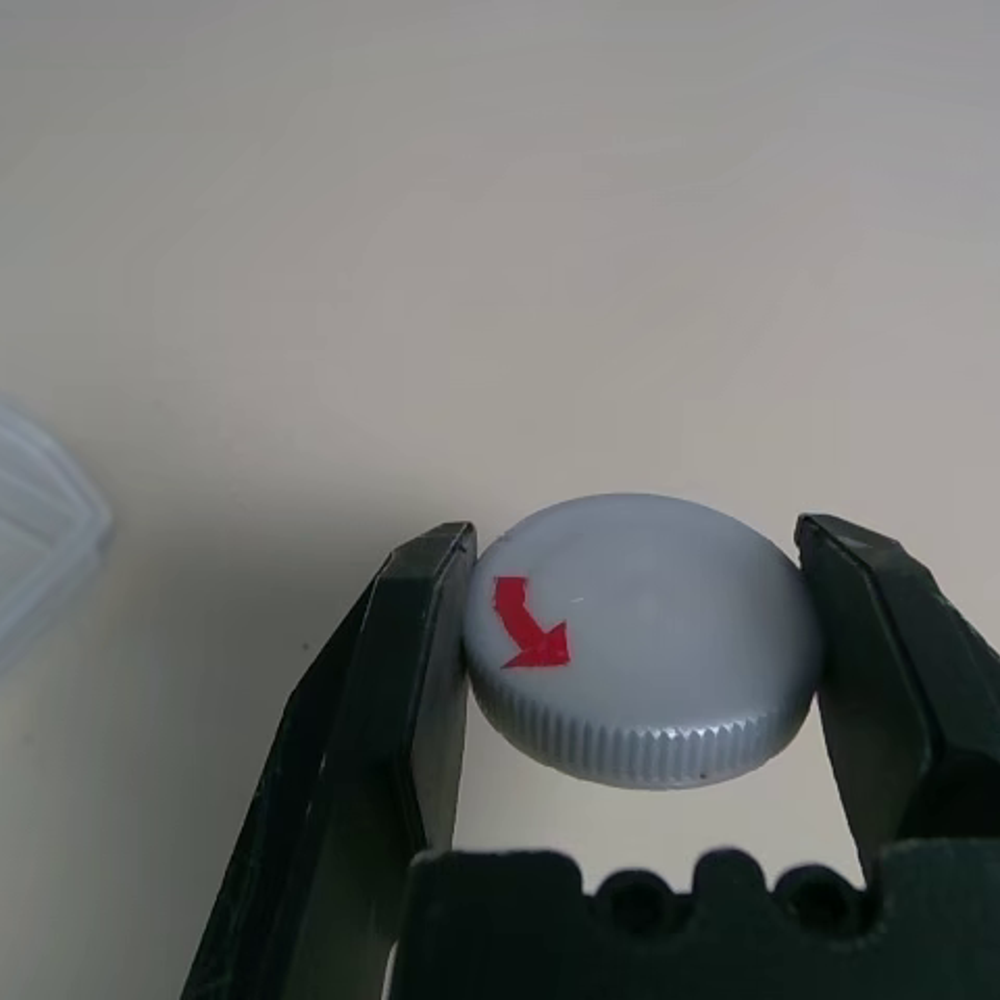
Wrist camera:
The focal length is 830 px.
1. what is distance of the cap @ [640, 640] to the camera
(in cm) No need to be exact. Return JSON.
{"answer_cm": 11}
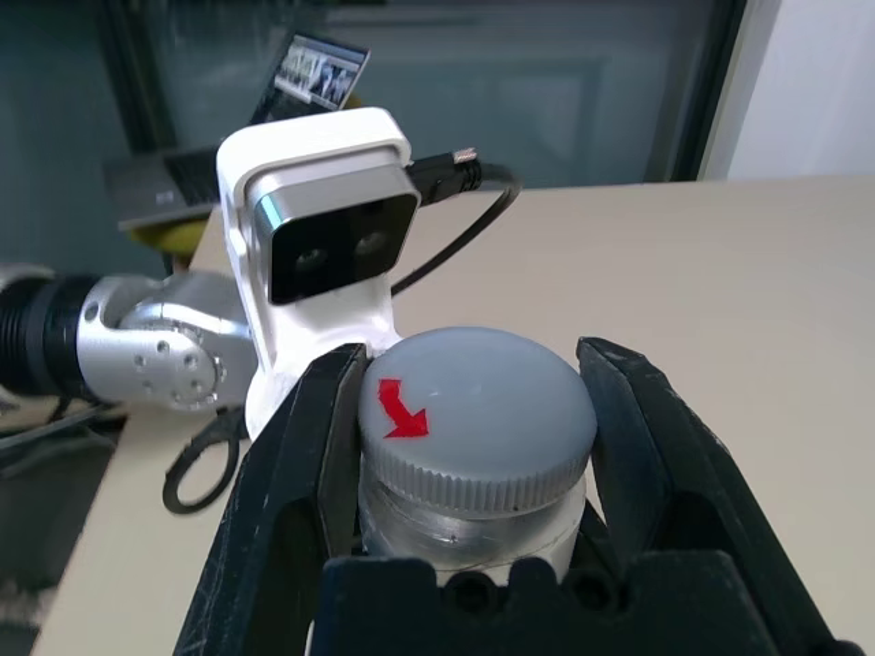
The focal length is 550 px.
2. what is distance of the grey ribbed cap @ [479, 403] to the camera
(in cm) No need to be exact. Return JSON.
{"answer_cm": 11}
